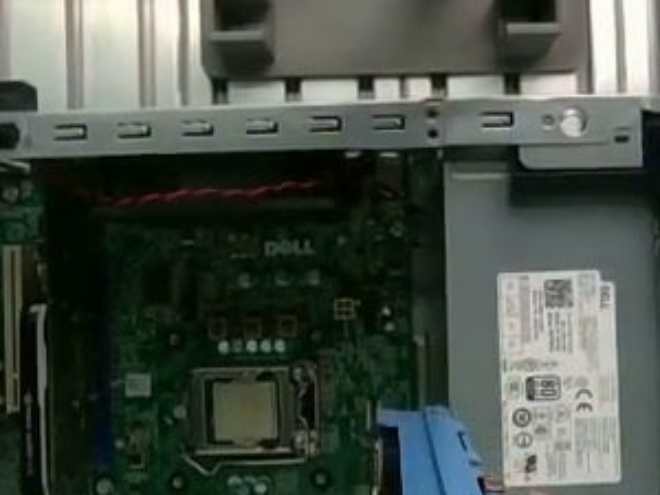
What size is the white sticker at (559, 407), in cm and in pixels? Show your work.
True size: about 7.7 cm
Edge pixels: (554, 271), (563, 484)
Apparent size = sqrt((563 - 554)^2 + (484 - 271)^2) = 213 px
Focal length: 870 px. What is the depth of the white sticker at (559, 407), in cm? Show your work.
Distance from the camera = focal length * true size / apparent size = 870 * 7.7 / 213 = 31.5 cm
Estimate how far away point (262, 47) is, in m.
0.440
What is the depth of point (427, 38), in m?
0.466
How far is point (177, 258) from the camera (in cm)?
45.5
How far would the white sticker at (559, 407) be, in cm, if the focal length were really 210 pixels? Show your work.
Distance from the camera = focal length * true size / apparent size = 210 * 7.7 / 213 = 7.6 cm
